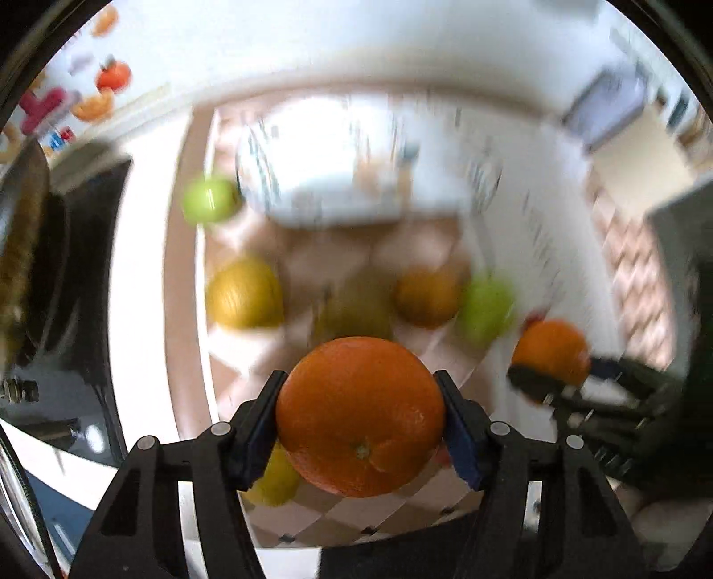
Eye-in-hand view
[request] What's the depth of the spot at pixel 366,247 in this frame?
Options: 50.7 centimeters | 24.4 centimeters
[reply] 24.4 centimeters
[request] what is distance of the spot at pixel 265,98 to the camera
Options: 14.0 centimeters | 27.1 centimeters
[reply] 27.1 centimeters
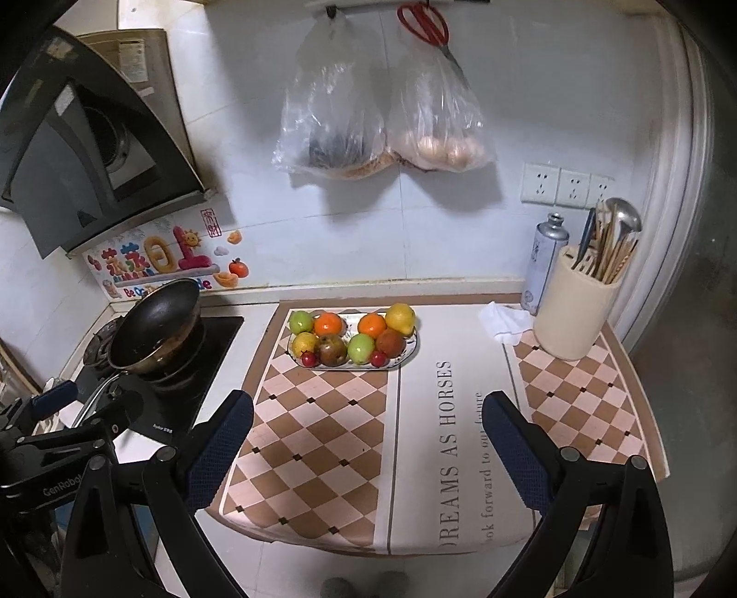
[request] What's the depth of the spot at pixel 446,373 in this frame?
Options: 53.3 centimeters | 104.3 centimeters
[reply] 53.3 centimeters
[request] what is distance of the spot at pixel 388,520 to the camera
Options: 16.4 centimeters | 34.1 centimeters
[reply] 34.1 centimeters
